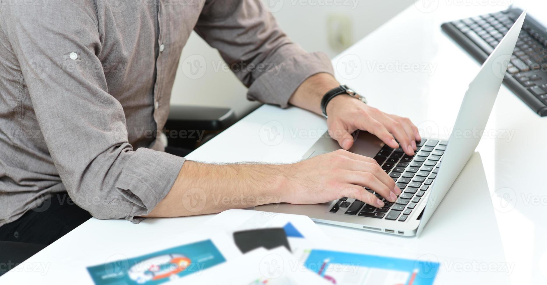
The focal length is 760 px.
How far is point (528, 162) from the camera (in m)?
1.08
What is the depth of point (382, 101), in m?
1.32
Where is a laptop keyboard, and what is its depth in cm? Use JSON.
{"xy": [404, 179], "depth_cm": 105.3}
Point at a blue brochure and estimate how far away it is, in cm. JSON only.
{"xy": [158, 266], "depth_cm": 90.0}
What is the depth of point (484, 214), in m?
0.98
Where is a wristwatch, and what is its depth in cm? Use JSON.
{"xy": [337, 93], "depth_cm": 129.7}
